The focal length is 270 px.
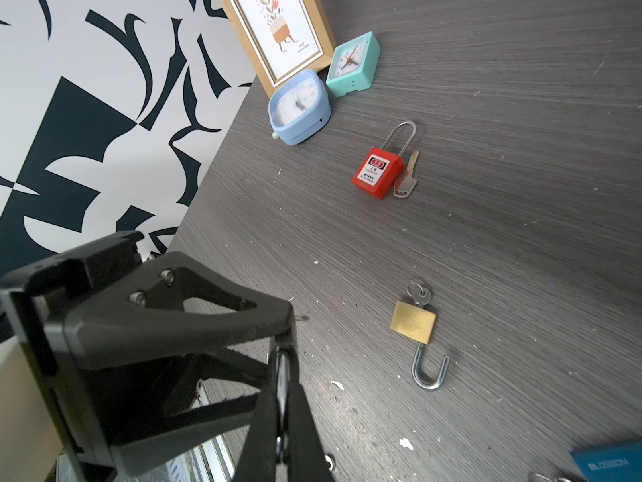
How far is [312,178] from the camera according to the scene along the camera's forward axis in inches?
15.81

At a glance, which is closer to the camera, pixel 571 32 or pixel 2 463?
pixel 2 463

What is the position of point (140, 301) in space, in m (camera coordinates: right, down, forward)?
(-0.076, 0.024, 0.103)

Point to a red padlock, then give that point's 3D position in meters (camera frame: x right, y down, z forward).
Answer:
[377,171], at (0.061, -0.073, 0.320)

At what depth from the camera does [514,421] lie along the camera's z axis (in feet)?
0.71

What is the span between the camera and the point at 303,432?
69mm

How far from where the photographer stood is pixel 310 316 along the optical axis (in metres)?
0.34

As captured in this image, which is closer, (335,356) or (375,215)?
(335,356)

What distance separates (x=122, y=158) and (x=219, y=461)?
575 millimetres

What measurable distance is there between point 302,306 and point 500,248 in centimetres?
21.2

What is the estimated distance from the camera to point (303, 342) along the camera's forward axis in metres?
0.33

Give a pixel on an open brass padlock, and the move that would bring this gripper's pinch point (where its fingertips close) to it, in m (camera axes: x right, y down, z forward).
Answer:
[412, 321], offset (0.097, 0.019, 0.171)

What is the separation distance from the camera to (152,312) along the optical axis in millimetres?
97

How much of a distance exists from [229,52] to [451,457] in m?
0.75

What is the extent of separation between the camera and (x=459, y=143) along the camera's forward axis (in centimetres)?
29.9

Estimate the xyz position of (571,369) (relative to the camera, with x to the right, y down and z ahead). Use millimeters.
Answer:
(168, 82, 211)

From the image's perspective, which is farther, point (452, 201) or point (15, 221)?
point (15, 221)

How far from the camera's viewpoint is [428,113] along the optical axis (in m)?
0.33

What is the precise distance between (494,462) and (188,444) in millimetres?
220
